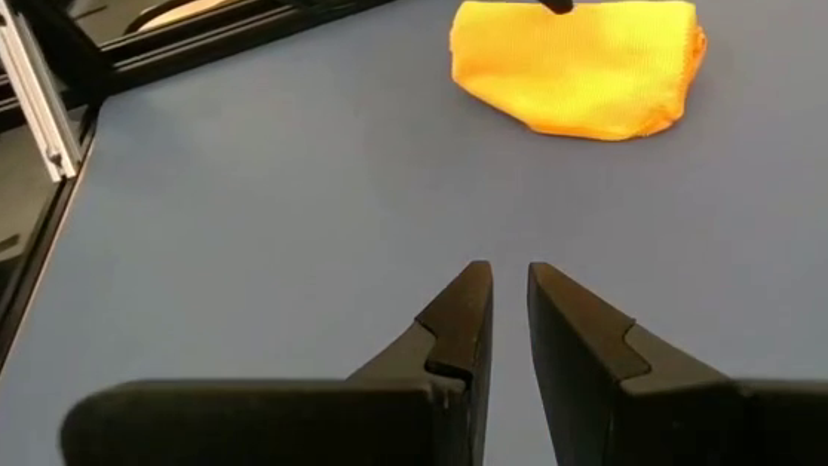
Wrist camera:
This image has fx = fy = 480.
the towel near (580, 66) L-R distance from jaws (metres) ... 0.068 right
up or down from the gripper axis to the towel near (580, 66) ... up
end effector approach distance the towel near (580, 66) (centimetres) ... 23.1
